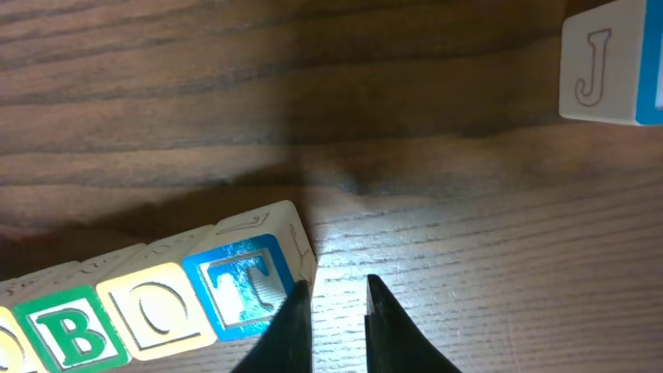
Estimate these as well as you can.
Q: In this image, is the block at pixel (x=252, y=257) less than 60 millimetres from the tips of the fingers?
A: Yes
